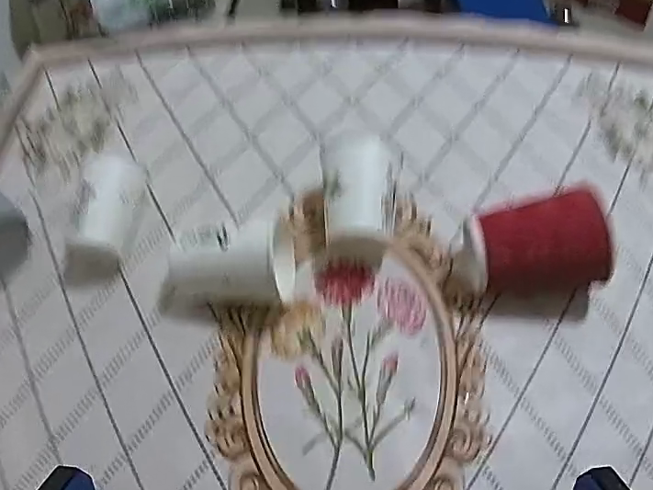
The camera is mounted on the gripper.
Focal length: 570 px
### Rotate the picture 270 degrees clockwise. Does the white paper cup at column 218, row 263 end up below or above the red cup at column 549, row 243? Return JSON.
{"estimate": "below"}

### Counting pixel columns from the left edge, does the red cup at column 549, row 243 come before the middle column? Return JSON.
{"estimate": "no"}

